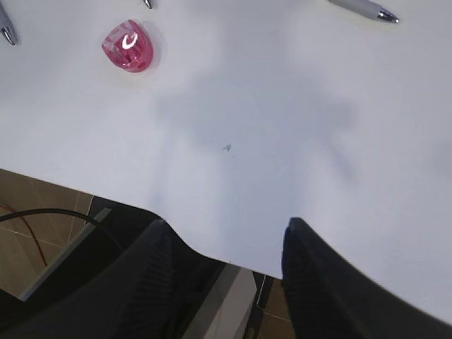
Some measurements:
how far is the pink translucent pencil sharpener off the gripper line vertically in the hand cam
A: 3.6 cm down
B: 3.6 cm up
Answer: B: 3.6 cm up
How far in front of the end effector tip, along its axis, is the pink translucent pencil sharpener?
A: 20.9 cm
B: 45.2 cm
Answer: A: 20.9 cm
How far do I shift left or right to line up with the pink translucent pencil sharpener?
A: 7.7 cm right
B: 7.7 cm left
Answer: B: 7.7 cm left
